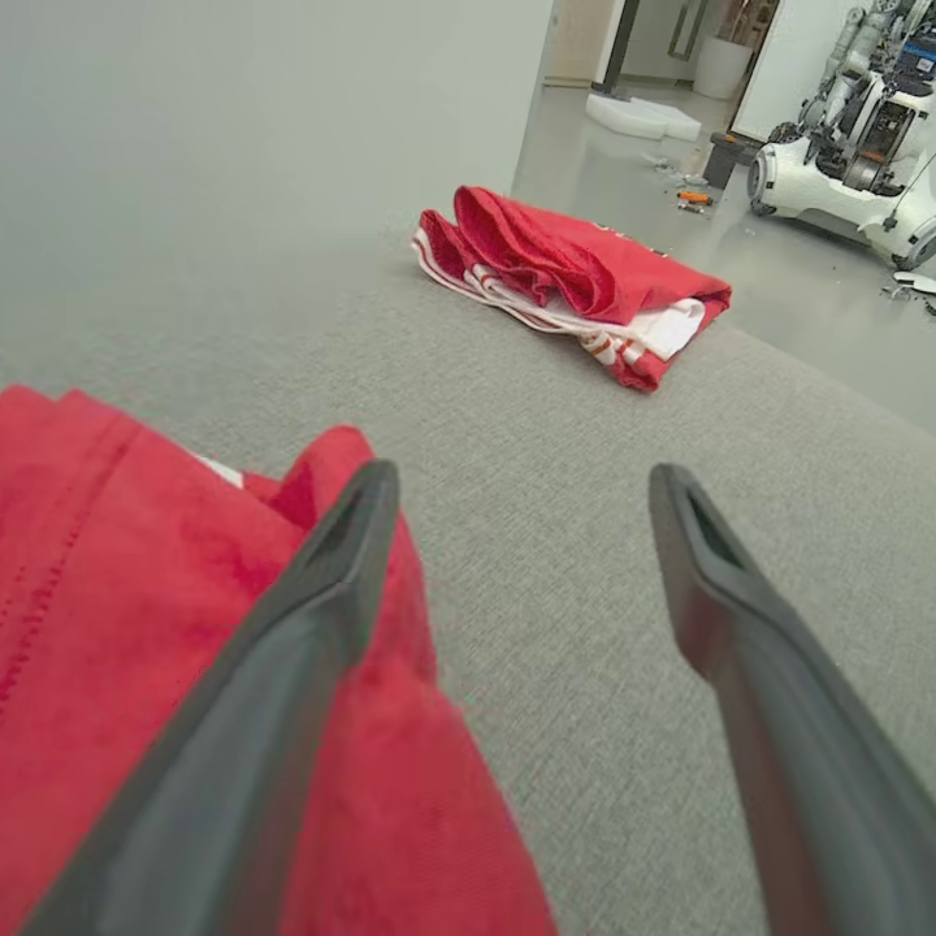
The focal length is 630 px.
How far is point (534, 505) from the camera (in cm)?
26.0
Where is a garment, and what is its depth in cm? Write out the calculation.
Position in the image: (534, 261)
Edge pixels: (421, 216), (690, 340)
Apparent size = sqrt((690 - 421)^2 + (340 - 216)^2) = 296 px
True size: about 19.4 cm
Depth = focal length * true size / apparent size = 630 * 19.4 / 296 = 41.3 cm
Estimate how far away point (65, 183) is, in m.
0.553
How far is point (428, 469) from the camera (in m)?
0.259
